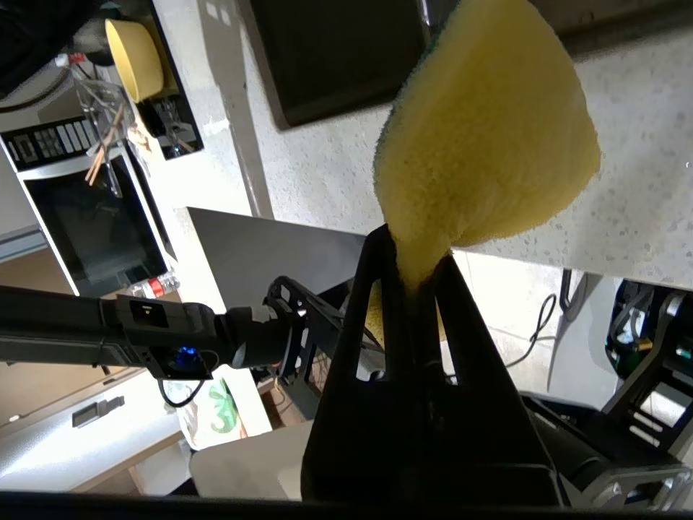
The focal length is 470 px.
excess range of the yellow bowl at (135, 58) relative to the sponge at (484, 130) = 60.8 cm
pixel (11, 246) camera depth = 153.8 cm
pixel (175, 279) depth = 148.1 cm
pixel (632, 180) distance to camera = 19.0 cm
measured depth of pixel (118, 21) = 69.9 cm
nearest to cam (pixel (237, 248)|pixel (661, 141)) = pixel (661, 141)
